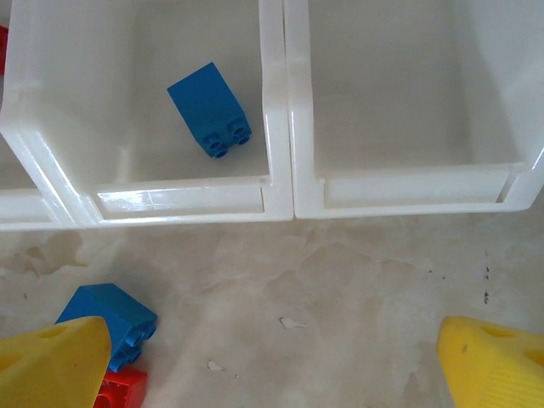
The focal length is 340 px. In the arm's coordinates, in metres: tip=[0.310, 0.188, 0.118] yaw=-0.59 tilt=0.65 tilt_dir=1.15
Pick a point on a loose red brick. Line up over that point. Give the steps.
Loose red brick: at (119, 393)
Going straight down, the gripper lands at: (296, 299)
Offset right in the image ~ -0.097 m
Offset up in the image ~ -0.049 m
Image right, in the arm's axes = (cos(yaw), sin(yaw)) = (cos(-0.59), sin(-0.59)) = (0.831, -0.556)
Image up, in the arm's axes = (-sin(yaw), cos(yaw)) = (0.556, 0.831)
Move = offset right * image right + offset up * image up = -0.097 * (0.831, -0.556) + (-0.049) * (0.556, 0.831) = (-0.108, 0.013) m
Target = tip + move = (0.310, 0.188) + (-0.108, 0.013) = (0.202, 0.201) m
Length of the move = sqrt((-0.108)**2 + 0.013**2) = 0.109 m
Already lined up (within 0.02 m)? 0.109 >= 0.02, so no
